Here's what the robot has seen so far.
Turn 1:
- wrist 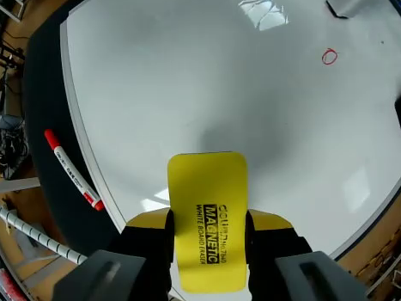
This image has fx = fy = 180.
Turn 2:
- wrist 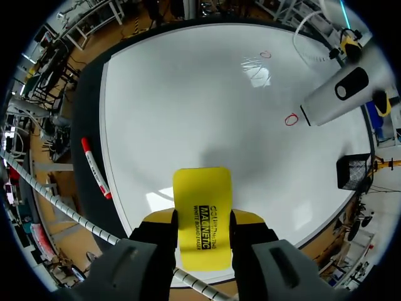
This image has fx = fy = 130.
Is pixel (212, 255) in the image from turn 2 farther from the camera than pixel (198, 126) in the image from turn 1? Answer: No.
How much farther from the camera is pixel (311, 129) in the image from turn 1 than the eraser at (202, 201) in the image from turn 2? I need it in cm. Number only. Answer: 6.7
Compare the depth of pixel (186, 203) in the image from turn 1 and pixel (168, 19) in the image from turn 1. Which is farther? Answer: pixel (168, 19) in the image from turn 1
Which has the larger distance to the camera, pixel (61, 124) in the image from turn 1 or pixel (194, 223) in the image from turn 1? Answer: pixel (61, 124) in the image from turn 1
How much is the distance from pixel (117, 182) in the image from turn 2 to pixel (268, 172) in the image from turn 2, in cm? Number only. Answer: 25.4
